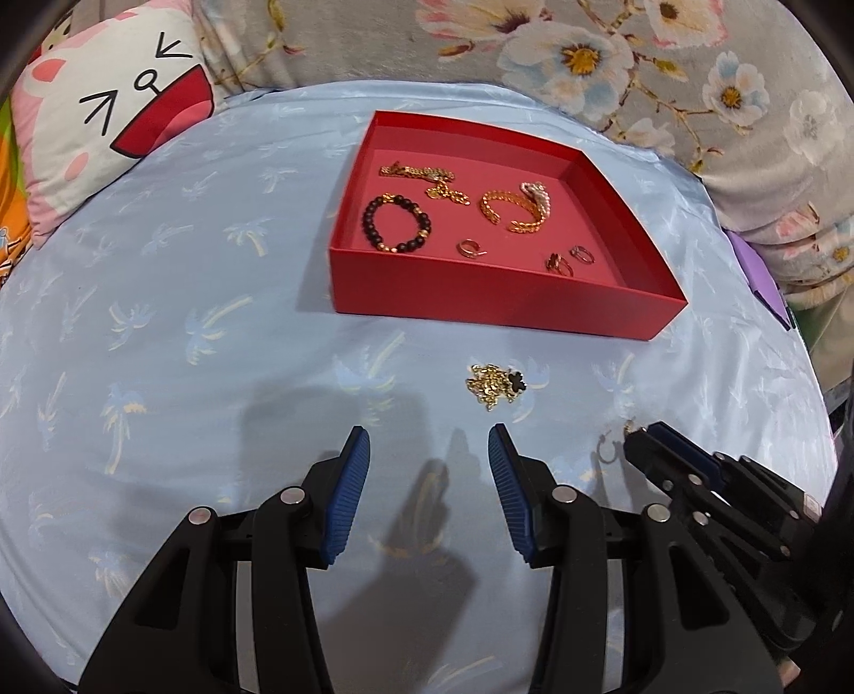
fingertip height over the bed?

The drop is 2.9 centimetres.

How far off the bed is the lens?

It's 15.6 centimetres up.

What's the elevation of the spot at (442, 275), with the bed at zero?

Its height is 3.9 centimetres.

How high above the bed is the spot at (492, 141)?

Its height is 3.0 centimetres.

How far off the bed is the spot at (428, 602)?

It's 0.0 centimetres up.

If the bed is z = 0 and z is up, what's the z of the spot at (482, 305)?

It's 1.8 centimetres up.

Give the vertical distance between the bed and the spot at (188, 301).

It's 0.0 centimetres up.

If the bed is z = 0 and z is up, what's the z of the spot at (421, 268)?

Its height is 4.2 centimetres.

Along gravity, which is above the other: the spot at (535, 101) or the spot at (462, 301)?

It's the spot at (535, 101).

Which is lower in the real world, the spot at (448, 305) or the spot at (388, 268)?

It's the spot at (448, 305).

